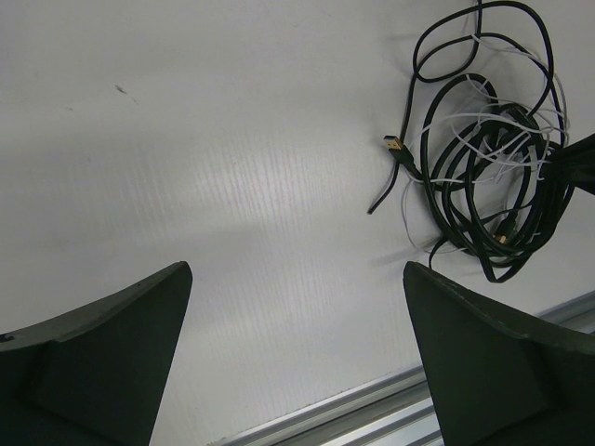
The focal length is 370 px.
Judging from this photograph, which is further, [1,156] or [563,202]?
[563,202]

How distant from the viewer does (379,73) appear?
30.1cm

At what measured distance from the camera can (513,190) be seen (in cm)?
36.2

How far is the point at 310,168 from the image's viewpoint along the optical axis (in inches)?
11.34

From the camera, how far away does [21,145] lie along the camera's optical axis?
8.83 inches

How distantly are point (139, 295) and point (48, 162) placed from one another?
0.179 metres

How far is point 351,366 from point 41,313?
0.240 m

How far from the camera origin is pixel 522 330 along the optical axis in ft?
0.260

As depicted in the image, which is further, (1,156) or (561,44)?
(561,44)

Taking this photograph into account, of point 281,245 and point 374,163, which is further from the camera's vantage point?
point 374,163

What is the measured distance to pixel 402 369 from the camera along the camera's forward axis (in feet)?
1.108

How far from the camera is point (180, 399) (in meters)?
0.273

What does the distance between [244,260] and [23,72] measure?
0.184 m

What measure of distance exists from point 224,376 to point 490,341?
24.1 centimetres

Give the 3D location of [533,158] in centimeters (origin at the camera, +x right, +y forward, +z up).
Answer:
(22.9, 35.4, 6.9)

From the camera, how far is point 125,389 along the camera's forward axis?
0.096 m

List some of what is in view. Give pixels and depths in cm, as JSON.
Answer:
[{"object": "gold-tipped plug", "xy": [395, 143], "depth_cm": 29.3}]

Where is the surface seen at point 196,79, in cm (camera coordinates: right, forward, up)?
(-7.2, 25.4, 10.4)
